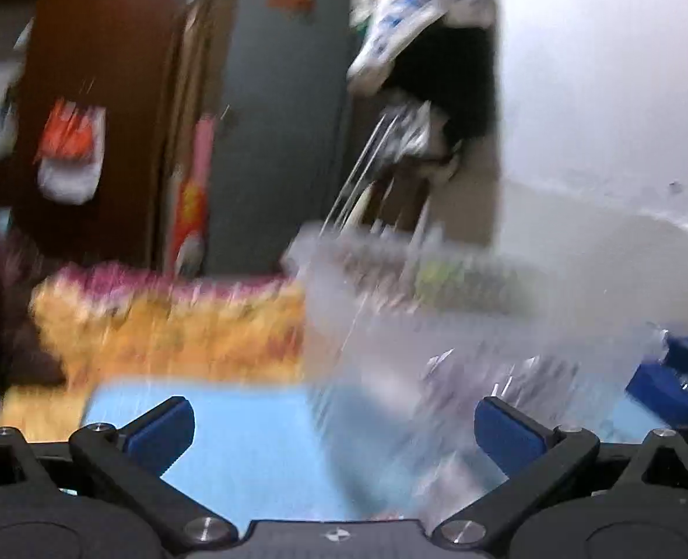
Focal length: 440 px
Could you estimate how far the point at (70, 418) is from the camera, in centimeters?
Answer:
approximately 58.9 cm
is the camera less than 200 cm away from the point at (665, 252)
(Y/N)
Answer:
Y
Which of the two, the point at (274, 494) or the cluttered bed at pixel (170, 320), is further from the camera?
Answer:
the cluttered bed at pixel (170, 320)
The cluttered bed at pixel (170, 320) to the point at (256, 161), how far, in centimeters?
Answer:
approximately 173.9 cm
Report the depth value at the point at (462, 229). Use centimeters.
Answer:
approximately 143.9 cm
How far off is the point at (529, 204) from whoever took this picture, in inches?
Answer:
approximately 45.0 in
